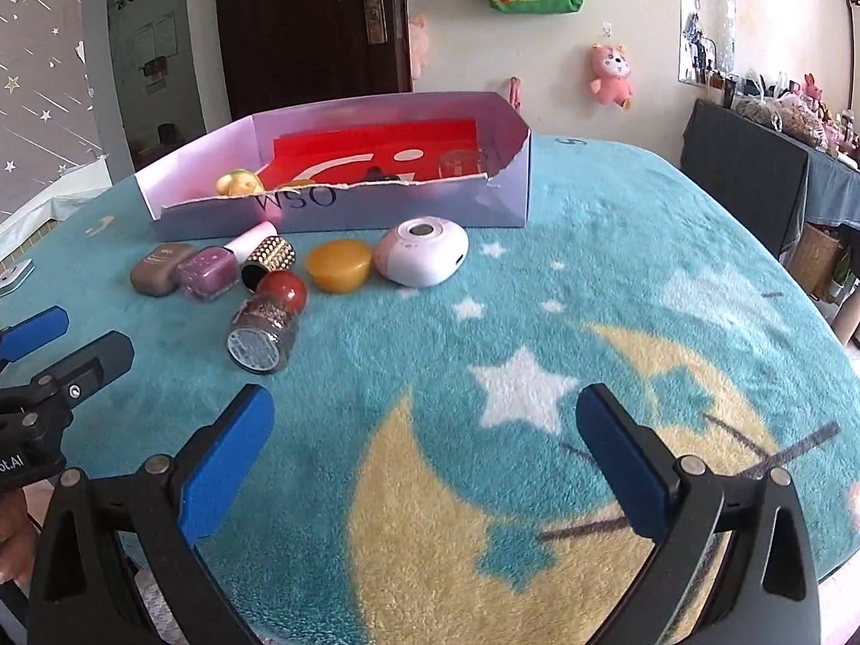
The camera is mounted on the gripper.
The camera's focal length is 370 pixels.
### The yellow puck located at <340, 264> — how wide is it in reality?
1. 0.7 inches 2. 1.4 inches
2

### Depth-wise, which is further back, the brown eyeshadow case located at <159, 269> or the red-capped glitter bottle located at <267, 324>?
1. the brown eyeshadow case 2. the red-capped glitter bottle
1

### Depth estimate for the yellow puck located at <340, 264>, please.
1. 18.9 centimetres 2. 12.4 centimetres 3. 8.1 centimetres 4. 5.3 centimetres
1

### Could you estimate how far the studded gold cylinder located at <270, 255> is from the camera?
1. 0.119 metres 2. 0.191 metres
2

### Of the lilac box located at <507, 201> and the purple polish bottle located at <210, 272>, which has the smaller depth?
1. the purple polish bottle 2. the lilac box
1

